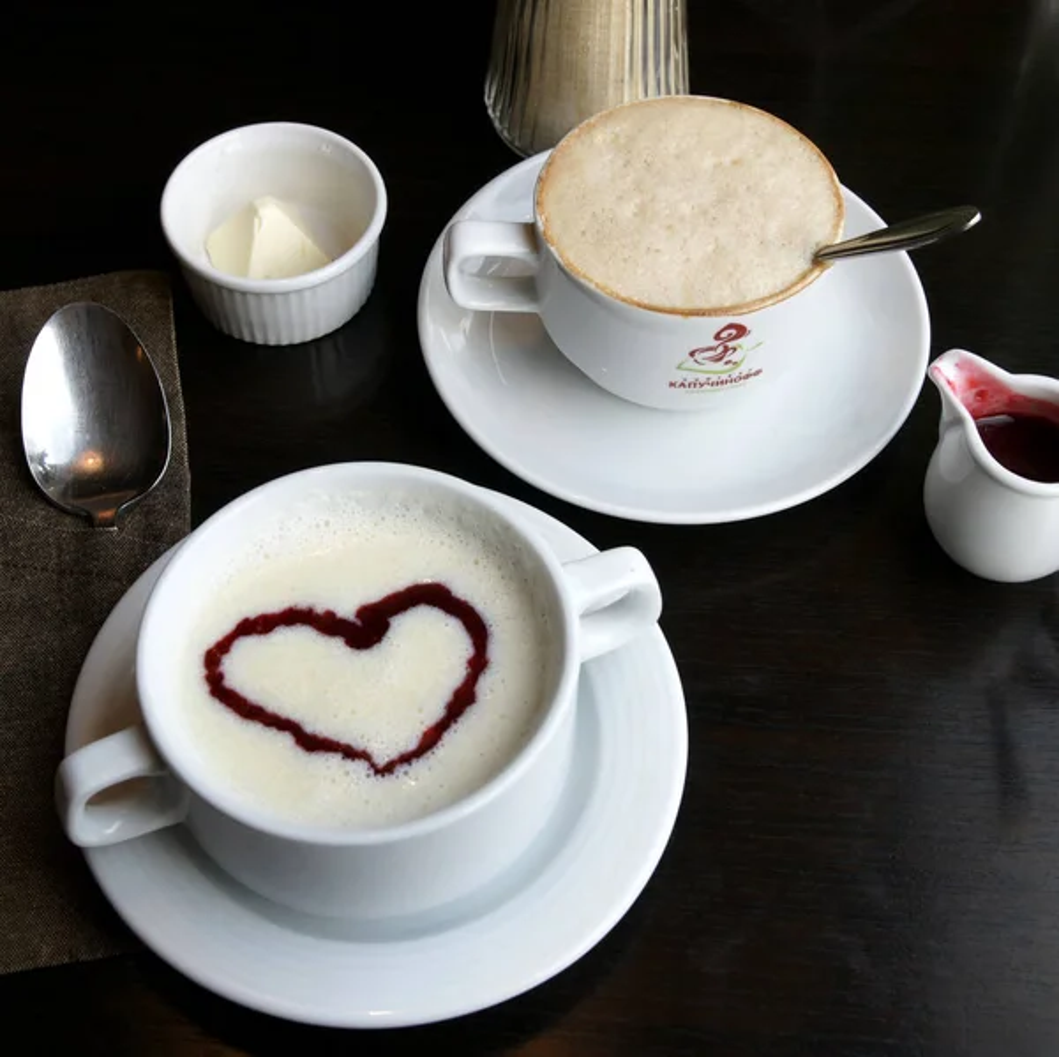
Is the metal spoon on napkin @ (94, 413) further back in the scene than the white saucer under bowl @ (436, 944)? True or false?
true

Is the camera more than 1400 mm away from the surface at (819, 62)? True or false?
false

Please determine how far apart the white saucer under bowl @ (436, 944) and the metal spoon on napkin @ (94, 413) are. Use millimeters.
220 mm

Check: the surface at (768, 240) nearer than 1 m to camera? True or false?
true

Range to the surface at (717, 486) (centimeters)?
62.6 cm

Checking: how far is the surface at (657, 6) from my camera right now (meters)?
0.693 m

